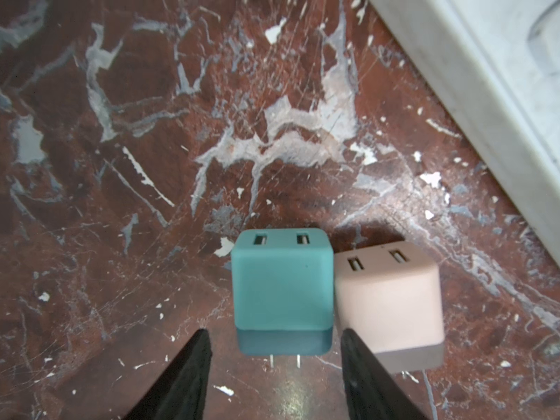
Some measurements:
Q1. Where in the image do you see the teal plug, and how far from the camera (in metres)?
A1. column 281, row 291, 0.092m

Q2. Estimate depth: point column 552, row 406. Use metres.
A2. 0.136m

